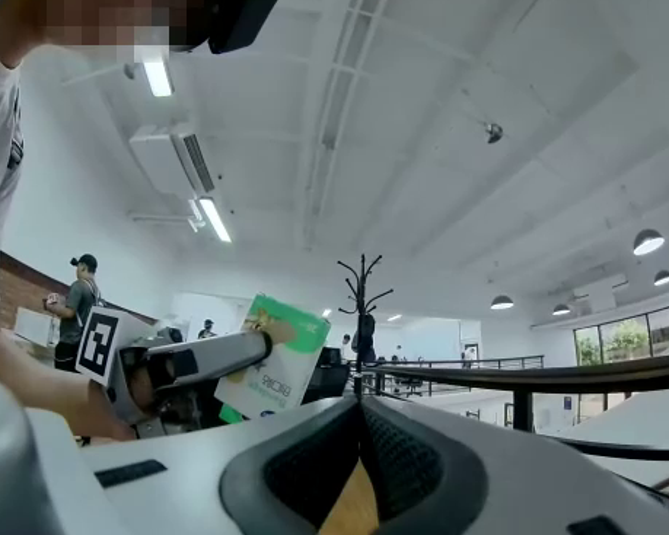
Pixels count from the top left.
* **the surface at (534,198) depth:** 10.9 feet.
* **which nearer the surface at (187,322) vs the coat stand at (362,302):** The coat stand at (362,302).
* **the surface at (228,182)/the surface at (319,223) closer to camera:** The surface at (228,182).
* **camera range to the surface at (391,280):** 20.0 feet.
